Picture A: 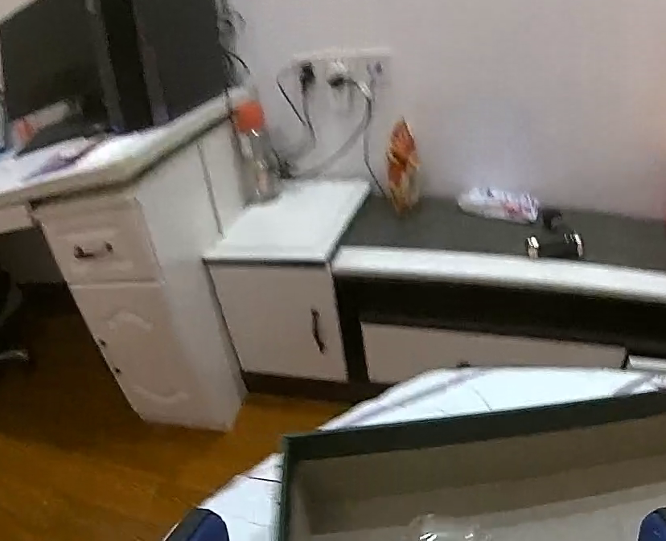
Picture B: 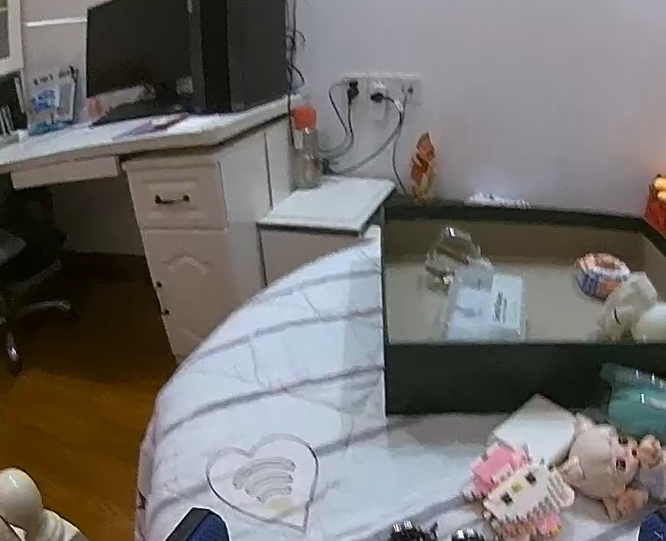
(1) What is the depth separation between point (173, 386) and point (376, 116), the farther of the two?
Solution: 114.1 cm
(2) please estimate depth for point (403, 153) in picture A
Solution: 111.3 cm
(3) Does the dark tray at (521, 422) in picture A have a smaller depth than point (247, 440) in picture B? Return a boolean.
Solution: True
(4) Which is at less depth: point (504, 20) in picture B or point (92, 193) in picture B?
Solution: Point (504, 20) in picture B
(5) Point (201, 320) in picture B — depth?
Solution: 137.7 cm
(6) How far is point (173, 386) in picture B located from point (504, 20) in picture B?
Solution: 133.0 cm
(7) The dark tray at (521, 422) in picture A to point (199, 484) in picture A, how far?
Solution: 103.9 cm
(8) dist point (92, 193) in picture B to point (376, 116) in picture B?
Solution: 131.0 cm
